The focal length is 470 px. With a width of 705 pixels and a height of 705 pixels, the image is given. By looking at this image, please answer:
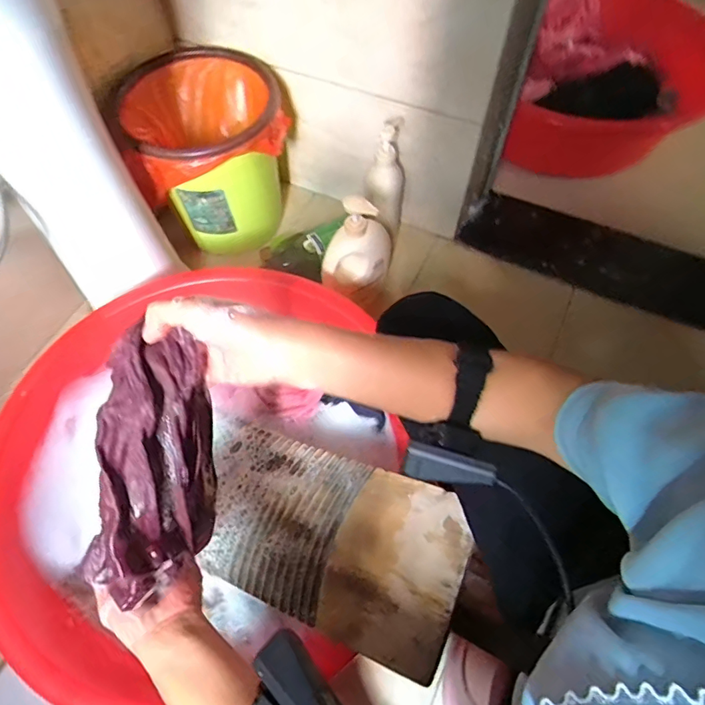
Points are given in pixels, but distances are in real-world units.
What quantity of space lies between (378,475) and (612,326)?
649 millimetres

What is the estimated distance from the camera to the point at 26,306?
2.689 feet

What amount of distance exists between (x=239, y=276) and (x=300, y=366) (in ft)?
1.452

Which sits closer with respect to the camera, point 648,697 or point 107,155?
point 648,697

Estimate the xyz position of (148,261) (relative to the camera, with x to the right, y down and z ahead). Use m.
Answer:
(-0.350, -0.156, 0.804)

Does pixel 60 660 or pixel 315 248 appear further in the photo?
pixel 315 248

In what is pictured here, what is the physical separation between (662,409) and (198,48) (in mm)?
916

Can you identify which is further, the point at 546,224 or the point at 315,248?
the point at 546,224

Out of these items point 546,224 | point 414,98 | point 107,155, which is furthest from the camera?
point 546,224

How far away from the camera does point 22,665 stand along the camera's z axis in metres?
0.507

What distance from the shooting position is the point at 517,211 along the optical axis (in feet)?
3.396

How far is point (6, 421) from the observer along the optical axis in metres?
0.618

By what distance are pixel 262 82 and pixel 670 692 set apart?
0.934m

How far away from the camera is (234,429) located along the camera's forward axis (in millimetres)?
688

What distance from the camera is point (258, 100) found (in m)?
0.853

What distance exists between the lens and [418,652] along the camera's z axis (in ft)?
1.544

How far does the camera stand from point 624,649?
0.236m

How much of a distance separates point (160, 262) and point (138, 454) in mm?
547

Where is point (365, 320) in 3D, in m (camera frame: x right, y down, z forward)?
(0.020, -0.048, 0.711)

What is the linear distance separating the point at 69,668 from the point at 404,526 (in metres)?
0.399

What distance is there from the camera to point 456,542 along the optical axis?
1.694 feet

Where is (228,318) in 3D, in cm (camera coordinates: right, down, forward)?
(-9.0, -2.5, 33.9)

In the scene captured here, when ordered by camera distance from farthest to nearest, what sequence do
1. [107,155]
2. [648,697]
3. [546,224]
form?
[546,224], [107,155], [648,697]
